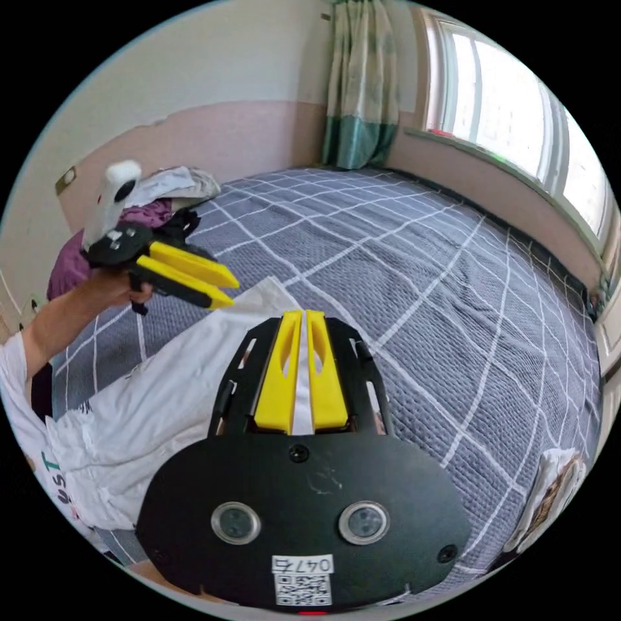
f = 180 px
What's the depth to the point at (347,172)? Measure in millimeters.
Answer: 965 millimeters
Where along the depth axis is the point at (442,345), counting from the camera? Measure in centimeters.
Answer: 26 centimeters
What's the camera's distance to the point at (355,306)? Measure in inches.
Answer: 11 inches
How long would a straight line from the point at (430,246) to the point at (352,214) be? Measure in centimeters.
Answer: 25 centimeters
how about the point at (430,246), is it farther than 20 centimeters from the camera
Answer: yes
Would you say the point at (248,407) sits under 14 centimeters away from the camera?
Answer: yes
